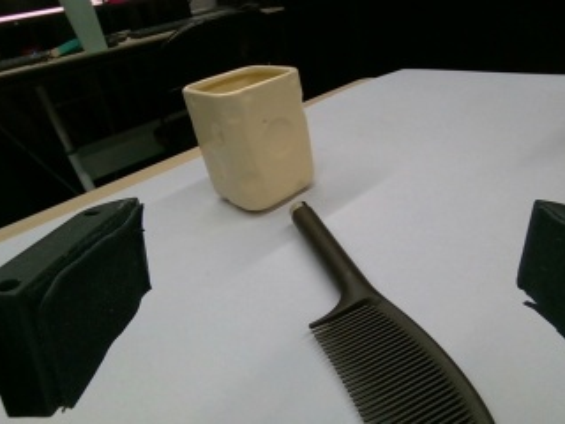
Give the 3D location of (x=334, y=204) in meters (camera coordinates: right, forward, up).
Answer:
(0.046, 0.338, 0.007)

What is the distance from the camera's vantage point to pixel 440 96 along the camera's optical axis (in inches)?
21.05

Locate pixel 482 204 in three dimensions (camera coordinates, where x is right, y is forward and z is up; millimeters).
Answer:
(159, 294, 6)

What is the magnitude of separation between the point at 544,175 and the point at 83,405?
368 millimetres

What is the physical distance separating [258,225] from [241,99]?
0.342ft

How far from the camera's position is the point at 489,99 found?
0.489m

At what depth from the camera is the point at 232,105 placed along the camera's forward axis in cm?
29.2

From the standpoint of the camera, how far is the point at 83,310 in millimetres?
72

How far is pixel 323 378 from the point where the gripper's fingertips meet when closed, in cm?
11.6

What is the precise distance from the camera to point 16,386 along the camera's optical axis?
0.064m

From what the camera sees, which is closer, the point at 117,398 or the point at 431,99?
the point at 117,398

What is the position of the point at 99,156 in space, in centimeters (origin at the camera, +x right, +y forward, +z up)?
(-77.8, 168.2, 23.8)

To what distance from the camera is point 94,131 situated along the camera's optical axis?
6.107 feet

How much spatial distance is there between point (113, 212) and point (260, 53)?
1304mm

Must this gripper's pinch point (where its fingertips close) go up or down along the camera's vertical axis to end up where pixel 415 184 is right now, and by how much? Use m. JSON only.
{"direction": "up", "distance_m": 0.027}

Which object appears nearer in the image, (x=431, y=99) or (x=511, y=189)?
(x=511, y=189)

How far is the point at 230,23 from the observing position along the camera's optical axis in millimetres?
1125

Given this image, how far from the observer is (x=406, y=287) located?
9.24 inches

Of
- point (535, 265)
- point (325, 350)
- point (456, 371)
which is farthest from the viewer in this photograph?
point (325, 350)

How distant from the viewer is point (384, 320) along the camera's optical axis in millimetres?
203

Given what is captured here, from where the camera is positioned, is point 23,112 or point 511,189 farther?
point 23,112

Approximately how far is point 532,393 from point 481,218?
143 mm

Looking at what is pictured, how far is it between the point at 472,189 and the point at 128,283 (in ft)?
0.985

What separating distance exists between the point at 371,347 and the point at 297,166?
19.1cm

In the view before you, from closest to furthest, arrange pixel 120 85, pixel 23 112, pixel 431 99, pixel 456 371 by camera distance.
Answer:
pixel 456 371
pixel 431 99
pixel 23 112
pixel 120 85

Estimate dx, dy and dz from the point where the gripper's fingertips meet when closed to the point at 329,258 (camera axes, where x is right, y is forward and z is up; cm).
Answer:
(1.4, 13.9, -2.8)

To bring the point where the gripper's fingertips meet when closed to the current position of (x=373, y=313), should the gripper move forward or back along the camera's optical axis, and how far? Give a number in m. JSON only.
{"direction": "forward", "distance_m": 0.098}
